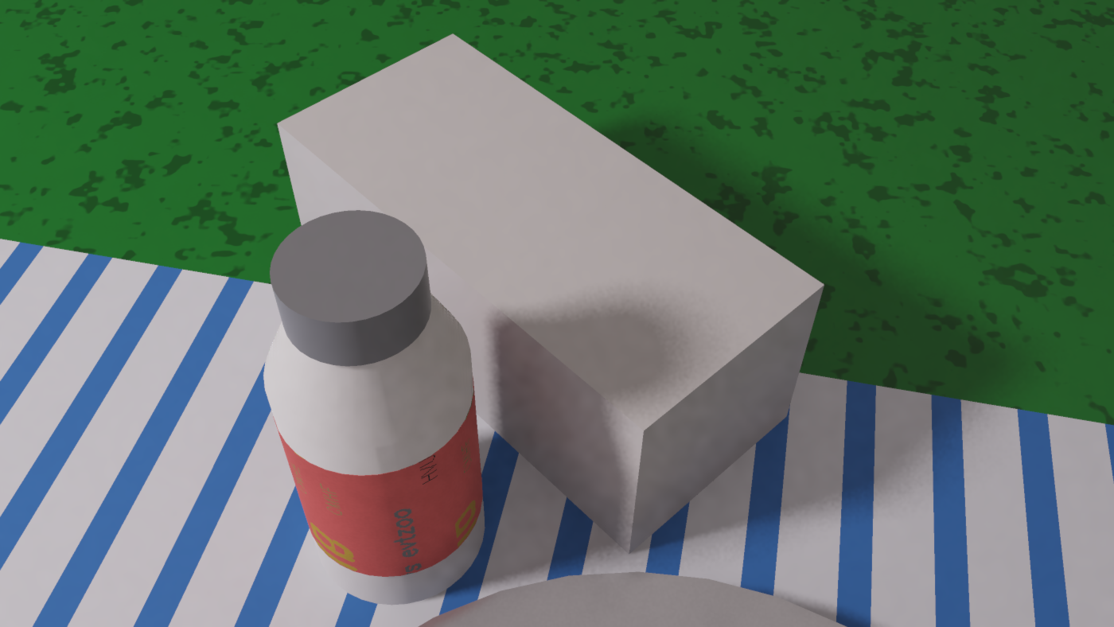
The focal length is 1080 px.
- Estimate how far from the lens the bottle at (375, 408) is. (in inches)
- 8.5 inches
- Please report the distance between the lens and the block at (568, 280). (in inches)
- 10.5 inches
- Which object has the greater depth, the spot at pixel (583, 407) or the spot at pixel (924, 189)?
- the spot at pixel (924, 189)
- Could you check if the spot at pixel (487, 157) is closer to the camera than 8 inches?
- no
